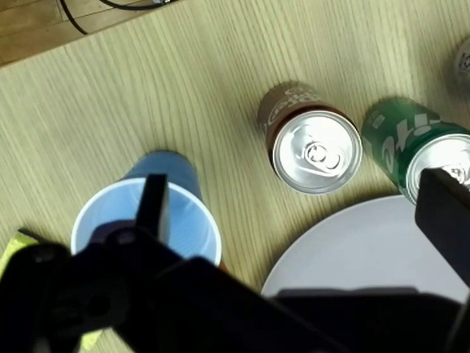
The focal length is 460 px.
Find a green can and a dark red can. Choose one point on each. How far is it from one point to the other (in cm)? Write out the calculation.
Green can: at (389, 132), depth: about 32.4 cm
Dark red can: at (316, 152), depth: about 27.6 cm
Offset in the image plane: about 6.4 cm
Depth offset = 32.4 - 27.6 = 4.8 cm
Total distance = sqrt(offset in the image plane^2 + depth offset^2) = sqrt(6.4^2 + 4.8^2) = 8.0 cm
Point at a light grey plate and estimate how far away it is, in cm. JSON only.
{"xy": [360, 250], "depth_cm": 40.9}
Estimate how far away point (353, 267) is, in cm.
41.4
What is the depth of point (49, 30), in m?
1.206
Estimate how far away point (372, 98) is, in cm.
38.0
